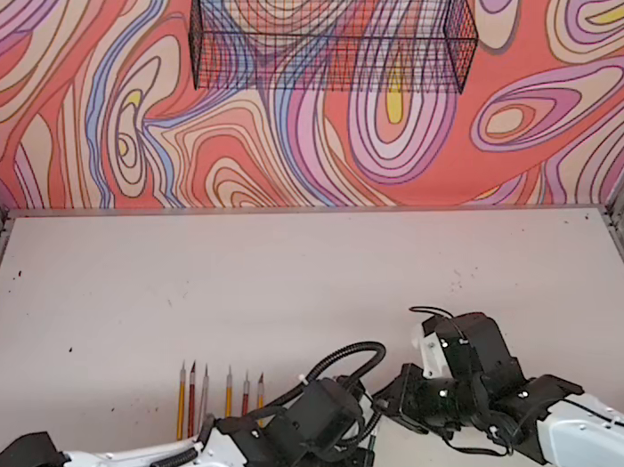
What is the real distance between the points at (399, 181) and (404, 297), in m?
0.250
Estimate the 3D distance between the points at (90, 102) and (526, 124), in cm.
75.1
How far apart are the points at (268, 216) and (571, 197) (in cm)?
58.8
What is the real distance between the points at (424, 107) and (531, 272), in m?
0.344
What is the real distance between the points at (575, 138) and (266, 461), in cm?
87.3
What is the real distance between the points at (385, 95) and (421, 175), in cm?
18.8
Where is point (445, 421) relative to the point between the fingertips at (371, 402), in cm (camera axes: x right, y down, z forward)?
6.8, -0.2, -11.9
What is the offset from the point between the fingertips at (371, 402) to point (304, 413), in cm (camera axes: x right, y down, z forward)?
-9.7, -2.9, -20.3
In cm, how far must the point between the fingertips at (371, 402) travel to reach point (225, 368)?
25.3
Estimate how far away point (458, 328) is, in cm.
69.5
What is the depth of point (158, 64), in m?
1.044
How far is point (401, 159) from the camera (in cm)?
118.7
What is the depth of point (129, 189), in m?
1.228
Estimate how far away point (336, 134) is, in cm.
114.6
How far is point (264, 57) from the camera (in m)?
1.029
